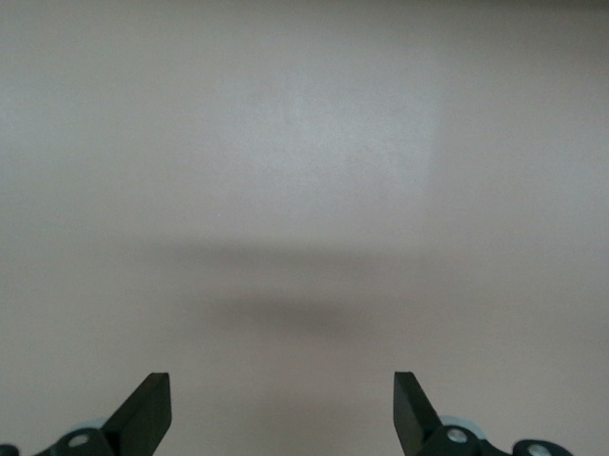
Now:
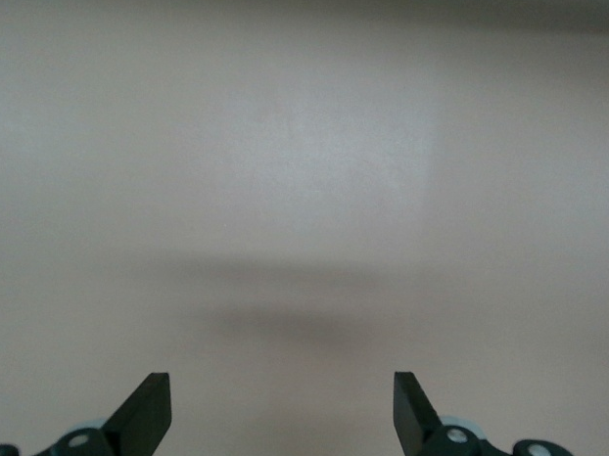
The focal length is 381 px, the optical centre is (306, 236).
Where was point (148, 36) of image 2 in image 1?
[134, 14]
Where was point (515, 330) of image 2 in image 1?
[519, 322]
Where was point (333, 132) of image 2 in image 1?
[331, 117]
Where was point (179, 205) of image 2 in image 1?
[171, 195]
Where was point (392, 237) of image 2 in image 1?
[392, 227]
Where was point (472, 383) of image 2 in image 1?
[474, 375]
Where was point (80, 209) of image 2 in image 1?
[67, 199]
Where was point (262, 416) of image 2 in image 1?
[260, 410]
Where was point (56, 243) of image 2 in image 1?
[42, 234]
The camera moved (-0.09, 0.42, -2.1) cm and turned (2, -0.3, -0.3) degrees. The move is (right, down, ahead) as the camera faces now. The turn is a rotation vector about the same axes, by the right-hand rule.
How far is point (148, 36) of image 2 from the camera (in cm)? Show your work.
Same point in image 1: (134, 14)
Lens distortion: small
With the camera's turn undone = (134, 14) rotated by (-2, 0.3, 0.3) degrees = (141, 31)
Disparity in x = 141 - 148 = -7 px, too small to triangulate
Depth by eye ≈ 51.7 cm
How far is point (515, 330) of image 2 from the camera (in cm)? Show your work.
Same point in image 1: (519, 322)
Lens distortion: small
With the camera's turn undone = (519, 322) rotated by (-2, 0.3, 0.3) degrees = (523, 338)
Disparity in x = 523 - 515 = 8 px, too small to triangulate
Depth by eye ≈ 55.1 cm
